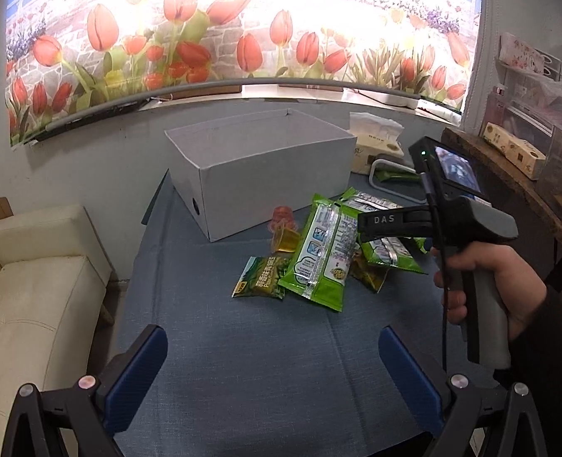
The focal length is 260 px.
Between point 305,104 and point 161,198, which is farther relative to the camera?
point 305,104

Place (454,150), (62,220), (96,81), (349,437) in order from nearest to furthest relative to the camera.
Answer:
(349,437) → (454,150) → (96,81) → (62,220)

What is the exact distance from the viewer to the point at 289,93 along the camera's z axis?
0.66 meters

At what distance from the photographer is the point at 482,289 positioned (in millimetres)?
154

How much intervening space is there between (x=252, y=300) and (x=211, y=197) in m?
0.14

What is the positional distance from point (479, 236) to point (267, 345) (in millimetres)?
229

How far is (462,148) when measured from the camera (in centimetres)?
64.3

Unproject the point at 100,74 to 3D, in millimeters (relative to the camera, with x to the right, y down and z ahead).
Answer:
(-430, -390, 426)

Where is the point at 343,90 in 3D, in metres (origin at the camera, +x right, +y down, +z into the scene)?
(0.216, -0.487, 0.788)

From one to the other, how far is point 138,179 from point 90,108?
0.912ft

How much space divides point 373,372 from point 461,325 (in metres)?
0.11

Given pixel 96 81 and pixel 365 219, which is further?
pixel 96 81

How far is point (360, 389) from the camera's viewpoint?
0.705 ft

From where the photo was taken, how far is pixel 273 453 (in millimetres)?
164

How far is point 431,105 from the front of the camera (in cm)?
74.7

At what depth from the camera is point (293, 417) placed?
7.58 inches

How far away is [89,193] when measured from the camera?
65.9 centimetres

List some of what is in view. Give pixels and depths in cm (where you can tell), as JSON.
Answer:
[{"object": "cream sofa", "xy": [21, 306]}, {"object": "blue table cloth", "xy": [263, 373], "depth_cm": 22.7}, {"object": "small dark green packet", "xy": [263, 283], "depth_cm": 29.0}, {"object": "cluttered wooden shelf", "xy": [530, 180]}, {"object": "open white box", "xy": [263, 176], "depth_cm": 35.5}]
